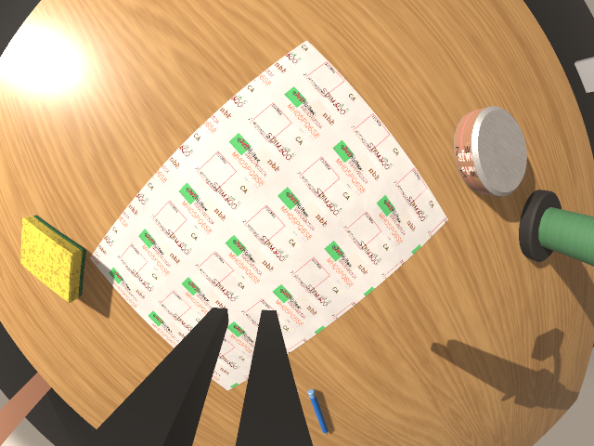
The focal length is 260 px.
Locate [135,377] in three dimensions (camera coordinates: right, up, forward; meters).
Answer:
(-0.197, -0.193, 0.238)

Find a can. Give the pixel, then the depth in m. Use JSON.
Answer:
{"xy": [490, 151], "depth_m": 0.179}

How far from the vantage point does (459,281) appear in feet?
0.781

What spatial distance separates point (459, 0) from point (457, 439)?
0.703 m

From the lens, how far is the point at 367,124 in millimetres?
203

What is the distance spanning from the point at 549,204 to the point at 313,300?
1.020 feet

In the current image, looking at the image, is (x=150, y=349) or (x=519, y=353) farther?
(x=519, y=353)

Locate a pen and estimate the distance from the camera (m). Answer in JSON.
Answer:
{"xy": [317, 411], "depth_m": 0.250}

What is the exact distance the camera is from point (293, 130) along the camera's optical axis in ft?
0.658

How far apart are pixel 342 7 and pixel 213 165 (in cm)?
19.1

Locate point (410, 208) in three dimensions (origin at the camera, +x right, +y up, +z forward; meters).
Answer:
(0.103, 0.013, 0.219)

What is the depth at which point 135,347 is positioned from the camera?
9.03 inches

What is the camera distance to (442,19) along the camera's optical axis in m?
0.185

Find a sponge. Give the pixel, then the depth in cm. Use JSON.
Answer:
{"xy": [53, 257], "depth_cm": 18.0}

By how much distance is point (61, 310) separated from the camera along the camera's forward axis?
0.709 feet

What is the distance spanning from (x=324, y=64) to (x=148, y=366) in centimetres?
36.1

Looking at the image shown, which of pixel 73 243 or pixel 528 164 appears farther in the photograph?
pixel 528 164

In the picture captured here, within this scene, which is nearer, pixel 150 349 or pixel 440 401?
pixel 150 349

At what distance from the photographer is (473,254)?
23.4 cm

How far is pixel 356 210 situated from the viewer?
0.216 m
